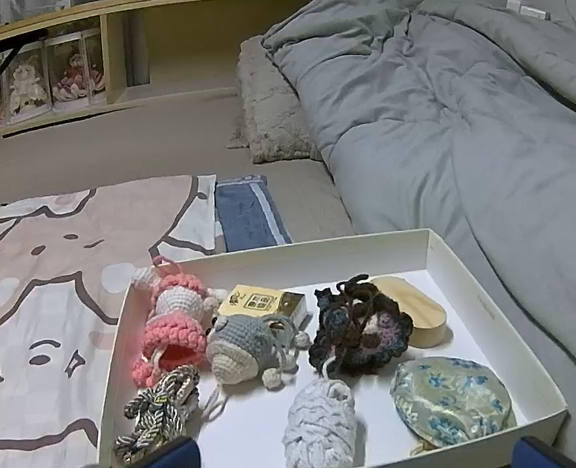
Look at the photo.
Input: depth of point (264, 55)
(in inches) Round it. Reply in plain English.
Output: Its depth is about 40 inches.
Input: distance from camera to point (422, 82)? (in inches) Round it. Reply in plain English.
Output: That's 30 inches.
Input: From the camera, how far is point (509, 31)? (in inches) Round it. Reply in plain English.
Output: 30 inches or so.
Input: Is point (384, 378) or is point (56, 166) the farther one from the camera? Reply in plain English.
Output: The farther one is point (56, 166).
